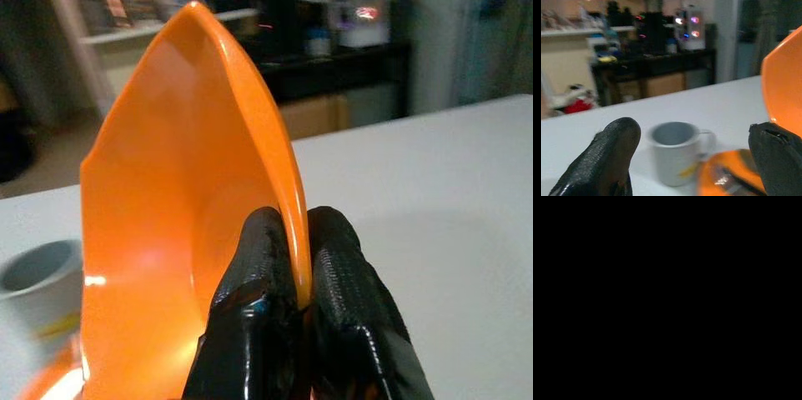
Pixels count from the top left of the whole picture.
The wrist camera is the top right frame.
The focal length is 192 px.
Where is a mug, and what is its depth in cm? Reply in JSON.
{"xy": [672, 150], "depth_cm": 28.2}
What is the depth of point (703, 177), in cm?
30.6
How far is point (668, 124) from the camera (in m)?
0.33
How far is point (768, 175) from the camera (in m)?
0.08
